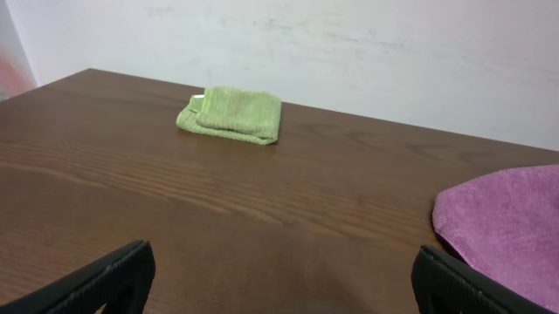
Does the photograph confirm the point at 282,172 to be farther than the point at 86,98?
No

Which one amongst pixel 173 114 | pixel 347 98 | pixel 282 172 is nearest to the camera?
pixel 282 172

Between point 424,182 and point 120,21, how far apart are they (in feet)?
2.21

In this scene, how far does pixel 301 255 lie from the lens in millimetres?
293

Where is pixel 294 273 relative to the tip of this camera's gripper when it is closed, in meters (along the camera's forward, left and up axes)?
(0.180, -0.013, -0.079)

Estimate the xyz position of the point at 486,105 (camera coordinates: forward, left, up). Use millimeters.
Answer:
(577, -420, 107)

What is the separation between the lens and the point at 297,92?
62.3 cm

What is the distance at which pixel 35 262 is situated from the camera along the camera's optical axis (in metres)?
0.25

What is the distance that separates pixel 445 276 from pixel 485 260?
307 mm

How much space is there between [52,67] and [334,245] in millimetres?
778

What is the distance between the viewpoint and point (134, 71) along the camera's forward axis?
0.65m

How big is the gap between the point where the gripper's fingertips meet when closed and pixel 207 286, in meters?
0.19

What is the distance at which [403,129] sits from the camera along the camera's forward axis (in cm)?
58.0

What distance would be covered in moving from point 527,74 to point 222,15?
60.6 centimetres

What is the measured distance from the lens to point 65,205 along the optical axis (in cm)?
31.1

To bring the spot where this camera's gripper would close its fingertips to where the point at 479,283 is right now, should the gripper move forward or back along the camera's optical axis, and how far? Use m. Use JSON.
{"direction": "back", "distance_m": 0.028}

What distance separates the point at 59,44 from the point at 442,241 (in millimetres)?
846

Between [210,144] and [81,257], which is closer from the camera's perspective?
[81,257]

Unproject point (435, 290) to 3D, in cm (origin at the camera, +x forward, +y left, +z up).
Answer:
(8.3, -4.5, -3.9)

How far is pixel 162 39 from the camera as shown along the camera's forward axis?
1.989ft

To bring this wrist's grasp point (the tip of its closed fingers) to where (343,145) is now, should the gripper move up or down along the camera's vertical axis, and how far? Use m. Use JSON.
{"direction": "up", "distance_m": 0.055}

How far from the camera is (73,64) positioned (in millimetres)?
664

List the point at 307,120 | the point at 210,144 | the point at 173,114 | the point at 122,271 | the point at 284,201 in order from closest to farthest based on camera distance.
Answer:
1. the point at 122,271
2. the point at 284,201
3. the point at 210,144
4. the point at 173,114
5. the point at 307,120

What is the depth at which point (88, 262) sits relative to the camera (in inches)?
10.17

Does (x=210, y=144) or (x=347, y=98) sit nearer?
(x=210, y=144)

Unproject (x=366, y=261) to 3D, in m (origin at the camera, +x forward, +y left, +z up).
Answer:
(0.297, -0.088, -0.109)

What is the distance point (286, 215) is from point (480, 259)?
22.1 centimetres
